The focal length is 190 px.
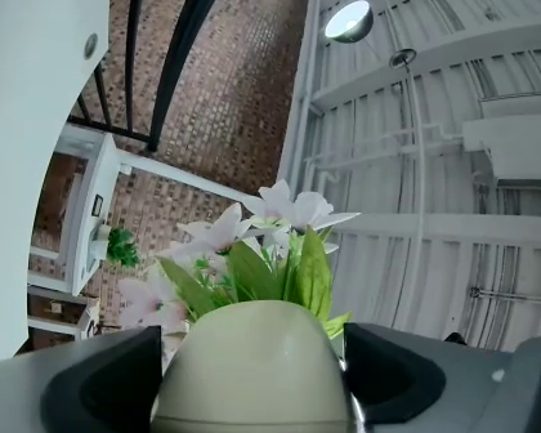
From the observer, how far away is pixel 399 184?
1.784m

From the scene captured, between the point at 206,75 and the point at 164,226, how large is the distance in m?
1.720

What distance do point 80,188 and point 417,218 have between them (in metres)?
2.120

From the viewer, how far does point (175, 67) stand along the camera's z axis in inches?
25.16

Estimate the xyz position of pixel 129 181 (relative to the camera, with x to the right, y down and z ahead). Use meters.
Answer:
(-1.206, -0.327, 1.430)

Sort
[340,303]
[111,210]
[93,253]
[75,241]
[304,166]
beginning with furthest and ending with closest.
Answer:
[304,166], [340,303], [111,210], [93,253], [75,241]

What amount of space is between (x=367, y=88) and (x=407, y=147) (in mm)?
1269

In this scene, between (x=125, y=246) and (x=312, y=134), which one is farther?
(x=312, y=134)

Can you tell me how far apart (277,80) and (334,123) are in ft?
3.332

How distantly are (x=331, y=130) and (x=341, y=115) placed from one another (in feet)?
0.889

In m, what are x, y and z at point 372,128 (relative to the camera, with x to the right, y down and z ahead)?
(1.257, -1.090, 2.177)

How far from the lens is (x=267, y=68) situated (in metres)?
2.391

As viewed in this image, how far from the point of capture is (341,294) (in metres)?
1.968

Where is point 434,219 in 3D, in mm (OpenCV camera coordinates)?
(1220, 3, 1228)

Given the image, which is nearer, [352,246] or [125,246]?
[125,246]

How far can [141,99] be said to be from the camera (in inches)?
58.14

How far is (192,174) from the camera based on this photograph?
165.7 centimetres

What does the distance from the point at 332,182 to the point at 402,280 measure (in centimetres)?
129.7

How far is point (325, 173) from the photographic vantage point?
2.128 meters

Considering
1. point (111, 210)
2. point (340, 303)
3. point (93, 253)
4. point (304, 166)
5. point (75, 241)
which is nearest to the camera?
point (75, 241)

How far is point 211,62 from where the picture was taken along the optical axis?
6.253 feet

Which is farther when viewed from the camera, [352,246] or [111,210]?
[352,246]

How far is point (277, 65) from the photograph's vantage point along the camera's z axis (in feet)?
8.218
